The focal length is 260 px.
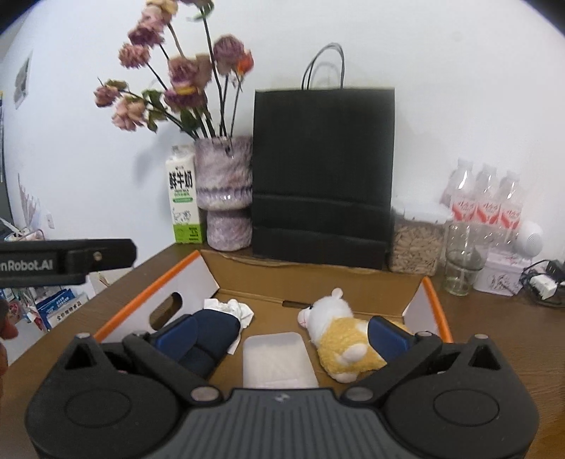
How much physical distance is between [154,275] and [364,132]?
0.460m

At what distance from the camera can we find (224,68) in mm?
345

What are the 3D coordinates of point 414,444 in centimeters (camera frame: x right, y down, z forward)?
(2.6, 3.7, 3.6)

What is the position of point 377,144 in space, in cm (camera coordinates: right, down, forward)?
(14.9, -17.6, 37.4)

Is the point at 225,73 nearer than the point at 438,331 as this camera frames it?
No

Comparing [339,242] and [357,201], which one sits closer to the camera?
[357,201]

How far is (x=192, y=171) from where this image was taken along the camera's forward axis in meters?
0.535

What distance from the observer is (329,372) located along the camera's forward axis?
0.237 meters

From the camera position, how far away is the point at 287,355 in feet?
0.777

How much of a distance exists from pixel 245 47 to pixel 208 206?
0.387 metres

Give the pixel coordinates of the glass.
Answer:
[459, 260]

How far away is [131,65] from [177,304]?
482 millimetres

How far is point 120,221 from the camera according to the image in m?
0.818

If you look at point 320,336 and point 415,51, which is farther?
point 415,51

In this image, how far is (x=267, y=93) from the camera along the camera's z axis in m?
0.407

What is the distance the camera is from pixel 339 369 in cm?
23.0

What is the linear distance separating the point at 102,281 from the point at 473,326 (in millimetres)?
1321

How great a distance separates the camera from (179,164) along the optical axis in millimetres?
529

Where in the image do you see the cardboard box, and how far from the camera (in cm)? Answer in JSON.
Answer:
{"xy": [318, 279], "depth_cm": 35.0}
